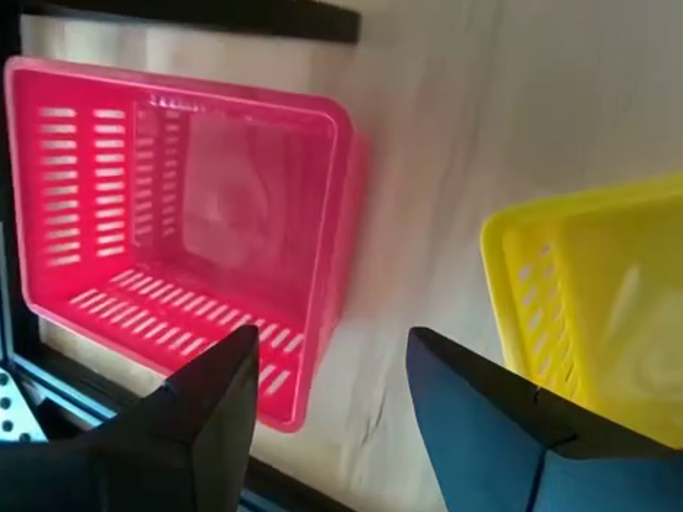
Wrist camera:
Hit the red basket seen at (179,233) sideways toward the farthest side edge of the frame. Which way is that, left or right? -> right
I want a half-size crop that includes the part of the yellow basket seen at (632,293). Which half do I discard, left or right? -> left
